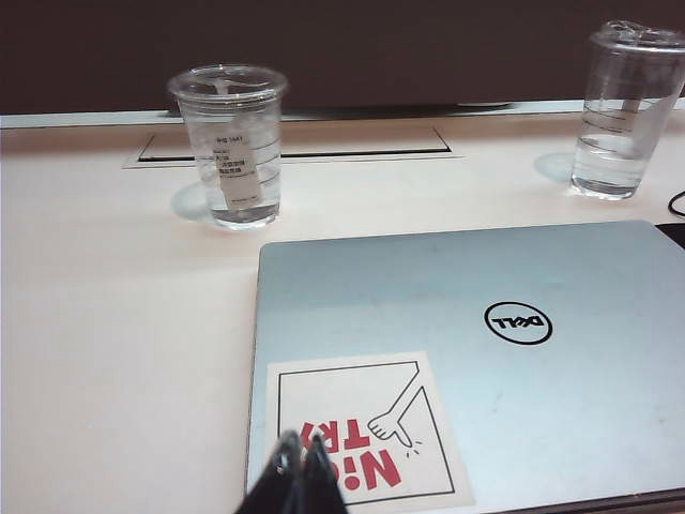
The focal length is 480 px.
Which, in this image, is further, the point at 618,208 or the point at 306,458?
the point at 618,208

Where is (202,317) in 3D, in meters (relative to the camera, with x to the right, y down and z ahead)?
(-0.103, 0.041, 0.336)

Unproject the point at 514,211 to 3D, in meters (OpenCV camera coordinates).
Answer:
(0.157, -0.045, 0.469)

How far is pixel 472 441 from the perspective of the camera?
23.3cm

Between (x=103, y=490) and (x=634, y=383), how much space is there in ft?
0.90

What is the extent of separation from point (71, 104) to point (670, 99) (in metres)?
0.69

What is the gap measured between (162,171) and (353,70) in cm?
28.6

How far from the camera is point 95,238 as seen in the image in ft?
1.39

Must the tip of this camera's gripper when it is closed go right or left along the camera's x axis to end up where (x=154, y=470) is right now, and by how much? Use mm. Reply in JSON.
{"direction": "left", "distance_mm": 88}

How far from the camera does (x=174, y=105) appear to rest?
0.65 metres

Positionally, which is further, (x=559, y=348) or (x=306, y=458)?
(x=559, y=348)

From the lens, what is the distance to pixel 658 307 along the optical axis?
0.32 m

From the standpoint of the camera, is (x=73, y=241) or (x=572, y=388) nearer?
(x=572, y=388)

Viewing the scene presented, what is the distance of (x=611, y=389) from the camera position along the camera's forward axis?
10.25 inches

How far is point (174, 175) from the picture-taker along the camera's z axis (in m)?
0.54

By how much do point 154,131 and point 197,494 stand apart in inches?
21.44

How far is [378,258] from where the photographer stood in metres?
0.36

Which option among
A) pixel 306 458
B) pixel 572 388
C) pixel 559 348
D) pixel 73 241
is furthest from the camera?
pixel 73 241

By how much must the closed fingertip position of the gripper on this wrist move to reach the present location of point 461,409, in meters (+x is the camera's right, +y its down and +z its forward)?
(0.066, 0.039, 0.154)

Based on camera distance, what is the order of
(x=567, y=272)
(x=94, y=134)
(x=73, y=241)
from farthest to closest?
1. (x=94, y=134)
2. (x=73, y=241)
3. (x=567, y=272)

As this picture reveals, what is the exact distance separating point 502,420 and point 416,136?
0.47 m

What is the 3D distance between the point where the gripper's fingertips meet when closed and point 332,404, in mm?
161

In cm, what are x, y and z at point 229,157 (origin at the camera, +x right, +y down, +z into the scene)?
(-9.9, -8.1, 39.4)

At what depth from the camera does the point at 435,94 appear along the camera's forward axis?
68.2 cm

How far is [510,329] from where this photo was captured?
0.982ft

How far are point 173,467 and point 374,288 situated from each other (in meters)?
0.16

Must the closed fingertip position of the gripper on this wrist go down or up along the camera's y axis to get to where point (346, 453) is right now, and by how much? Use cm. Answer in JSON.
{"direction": "down", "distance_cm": 5.3}
